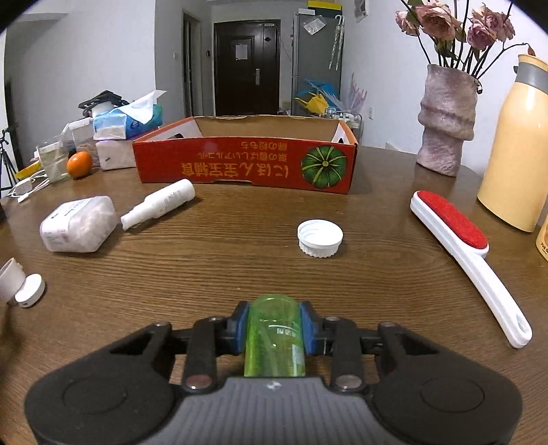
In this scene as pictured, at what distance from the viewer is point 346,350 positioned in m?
0.07

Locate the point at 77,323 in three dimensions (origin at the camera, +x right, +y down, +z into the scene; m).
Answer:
(-0.159, 0.062, 0.153)

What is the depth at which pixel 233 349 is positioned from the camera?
3.66 inches

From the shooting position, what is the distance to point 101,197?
0.23 m

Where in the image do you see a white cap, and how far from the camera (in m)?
(320,238), 0.224 m

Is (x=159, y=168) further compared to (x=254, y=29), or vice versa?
(x=254, y=29)

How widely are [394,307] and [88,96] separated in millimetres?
3448

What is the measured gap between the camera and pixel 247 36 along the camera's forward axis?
10.900ft

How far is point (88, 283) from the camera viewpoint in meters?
0.19

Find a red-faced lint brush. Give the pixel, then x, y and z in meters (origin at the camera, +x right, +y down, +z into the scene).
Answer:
(462, 246), at (0.189, 0.000, 0.206)

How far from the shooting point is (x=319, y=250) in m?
0.22

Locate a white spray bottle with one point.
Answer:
(159,204)

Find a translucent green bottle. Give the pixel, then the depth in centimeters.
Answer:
(275, 337), 11.4 centimeters

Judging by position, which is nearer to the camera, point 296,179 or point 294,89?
point 296,179

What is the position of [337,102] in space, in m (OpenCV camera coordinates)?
(0.563, -1.307, 1.999)

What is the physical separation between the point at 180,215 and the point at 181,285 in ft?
0.38

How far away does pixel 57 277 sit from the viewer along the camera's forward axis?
0.19m

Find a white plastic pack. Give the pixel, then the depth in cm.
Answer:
(78, 224), 19.9 cm

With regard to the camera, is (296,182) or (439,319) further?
(296,182)

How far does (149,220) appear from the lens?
0.27m

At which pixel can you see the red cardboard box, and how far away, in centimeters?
[245, 168], 33.0 centimeters

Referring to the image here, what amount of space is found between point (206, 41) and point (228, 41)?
16.75 inches

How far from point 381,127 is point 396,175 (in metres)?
1.30
